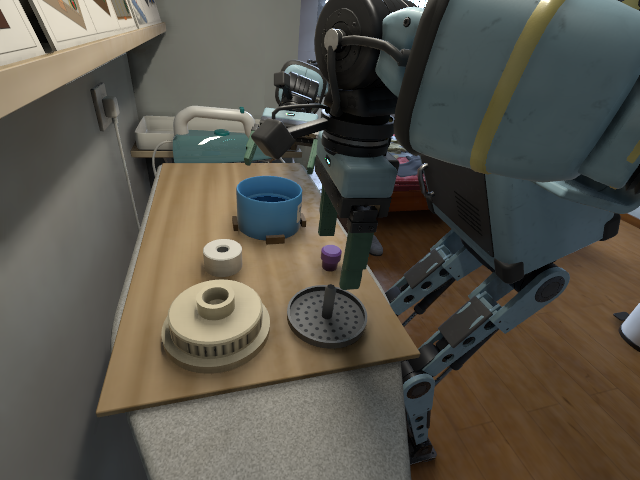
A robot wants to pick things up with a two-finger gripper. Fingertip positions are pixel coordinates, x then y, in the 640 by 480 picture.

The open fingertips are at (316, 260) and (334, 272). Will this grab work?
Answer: Yes

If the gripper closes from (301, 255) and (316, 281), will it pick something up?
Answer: No

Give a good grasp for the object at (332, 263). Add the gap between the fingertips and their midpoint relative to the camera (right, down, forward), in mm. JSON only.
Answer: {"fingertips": [[312, 261], [346, 266]], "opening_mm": 53, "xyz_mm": [15, 38, 542]}

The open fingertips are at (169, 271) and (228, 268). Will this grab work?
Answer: No

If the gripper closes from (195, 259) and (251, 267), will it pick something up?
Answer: Yes

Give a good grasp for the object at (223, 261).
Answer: [[197, 264], [248, 261]]

